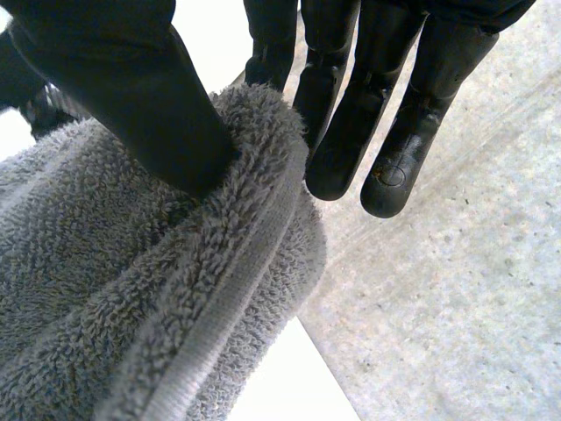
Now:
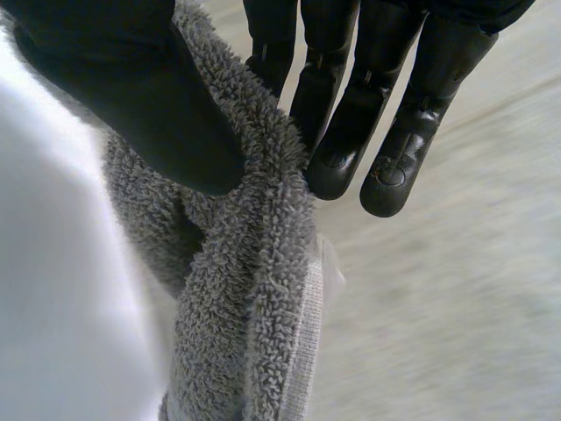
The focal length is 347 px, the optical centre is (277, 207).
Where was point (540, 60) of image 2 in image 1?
out of view
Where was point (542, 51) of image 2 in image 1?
out of view
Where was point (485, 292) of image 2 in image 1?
out of view
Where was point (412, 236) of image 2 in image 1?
[506, 212]
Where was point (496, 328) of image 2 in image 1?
out of view
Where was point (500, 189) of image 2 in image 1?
out of view
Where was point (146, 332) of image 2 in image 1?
[302, 337]
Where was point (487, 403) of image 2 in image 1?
out of view
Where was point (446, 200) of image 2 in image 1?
[533, 170]
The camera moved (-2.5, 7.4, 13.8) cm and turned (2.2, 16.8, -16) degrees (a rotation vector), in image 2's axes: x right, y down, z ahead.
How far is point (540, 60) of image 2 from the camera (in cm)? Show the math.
Match in image 1: out of view, so can't triangulate
Depth ≈ 63.7 cm
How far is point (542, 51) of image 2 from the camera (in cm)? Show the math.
Match in image 1: out of view, so can't triangulate
Depth ≈ 64.3 cm
